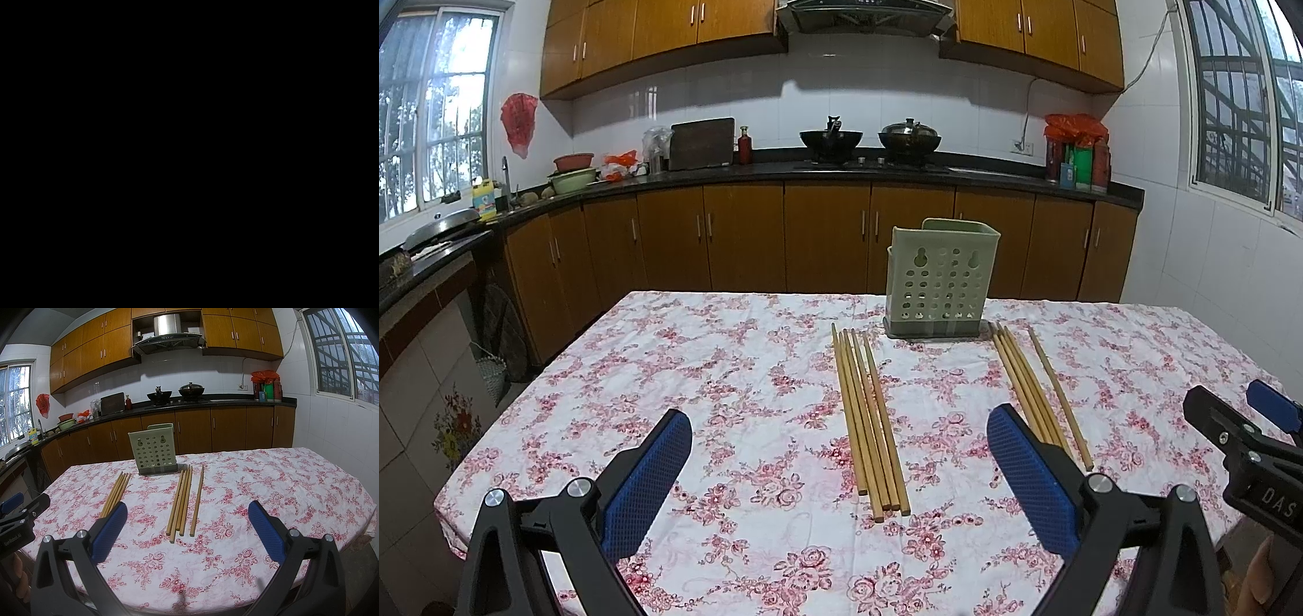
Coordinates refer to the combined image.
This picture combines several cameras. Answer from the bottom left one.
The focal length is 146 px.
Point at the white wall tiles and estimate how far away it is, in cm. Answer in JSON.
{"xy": [166, 376], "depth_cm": 180.9}
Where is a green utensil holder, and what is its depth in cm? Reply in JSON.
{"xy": [155, 450], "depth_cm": 43.2}
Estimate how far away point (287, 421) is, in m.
1.525
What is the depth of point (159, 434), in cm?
40.7
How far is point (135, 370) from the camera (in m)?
1.741
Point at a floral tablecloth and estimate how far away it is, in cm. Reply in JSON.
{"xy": [260, 486], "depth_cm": 35.3}
